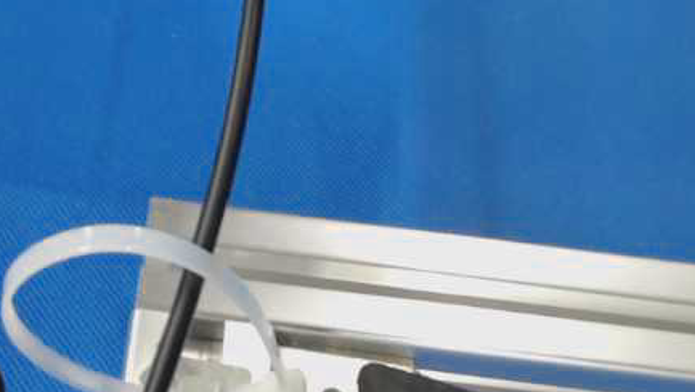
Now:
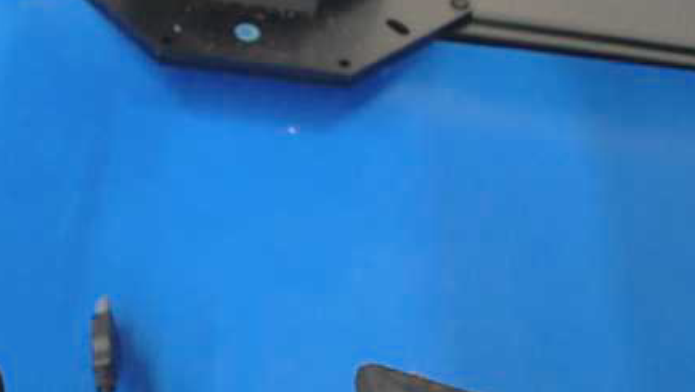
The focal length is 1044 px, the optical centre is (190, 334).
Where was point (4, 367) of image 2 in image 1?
[35, 116]
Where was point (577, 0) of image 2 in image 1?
out of view
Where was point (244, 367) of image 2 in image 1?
[364, 127]
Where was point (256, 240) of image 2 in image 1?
out of view
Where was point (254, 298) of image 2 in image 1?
[375, 42]
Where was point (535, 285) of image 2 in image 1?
out of view
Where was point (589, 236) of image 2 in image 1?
out of view
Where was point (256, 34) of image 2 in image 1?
out of view
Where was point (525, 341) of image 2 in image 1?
out of view
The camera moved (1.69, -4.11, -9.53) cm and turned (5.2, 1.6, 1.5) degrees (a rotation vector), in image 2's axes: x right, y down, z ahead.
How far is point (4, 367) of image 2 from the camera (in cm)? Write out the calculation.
Same point in image 1: (35, 116)
Lens distortion: small
With the camera's turn undone = (35, 116) rotated by (-5.2, -1.6, -1.5) degrees = (3, 217)
Disparity in y = 217 - 367 = -150 px
Pixels from centre = 217 - 334 = -117 px
Depth = (focal length × move down - pixels from centre × move ahead) / disparity = (1044 × (-4.11) - (-117) × (-9.53)) / (-150) = (-4290.84 - 1115.01) / (-150) = -5405.85 / (-150) = 36.0 cm
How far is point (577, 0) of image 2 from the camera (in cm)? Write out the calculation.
Same point in image 1: out of view, so can't triangulate
Depth by eye ≈ 50.5 cm
